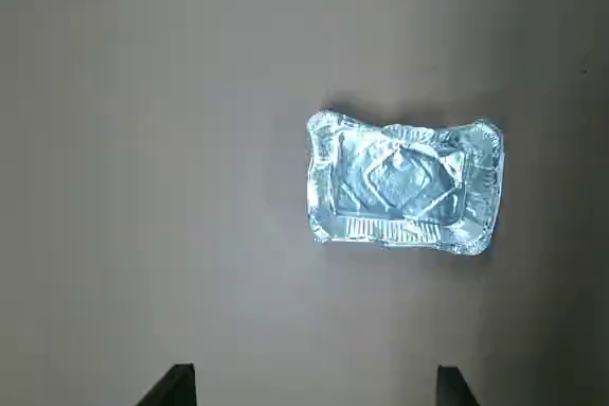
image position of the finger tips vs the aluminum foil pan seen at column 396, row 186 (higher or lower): Lower.
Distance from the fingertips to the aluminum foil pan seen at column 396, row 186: 15.6 inches.
